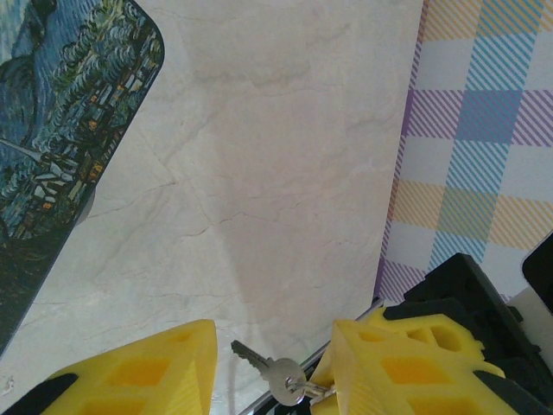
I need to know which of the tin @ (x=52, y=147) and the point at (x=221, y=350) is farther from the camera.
That's the point at (x=221, y=350).
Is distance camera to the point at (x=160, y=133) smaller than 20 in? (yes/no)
Yes
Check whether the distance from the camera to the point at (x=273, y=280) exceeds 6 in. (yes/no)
Yes
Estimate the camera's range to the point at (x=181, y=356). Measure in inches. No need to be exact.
That's 3 in.
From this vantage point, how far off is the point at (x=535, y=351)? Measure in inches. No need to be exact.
That's 6 in.
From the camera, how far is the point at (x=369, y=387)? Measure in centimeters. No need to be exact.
The point at (x=369, y=387) sits about 6 cm away.
